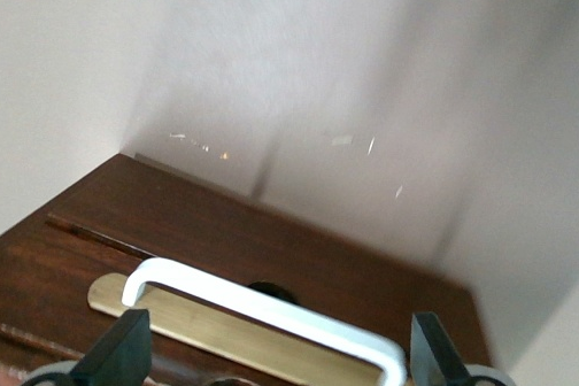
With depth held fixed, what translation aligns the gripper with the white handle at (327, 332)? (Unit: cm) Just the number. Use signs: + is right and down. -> 2.0, 4.1
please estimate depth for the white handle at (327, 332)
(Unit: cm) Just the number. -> 24.0
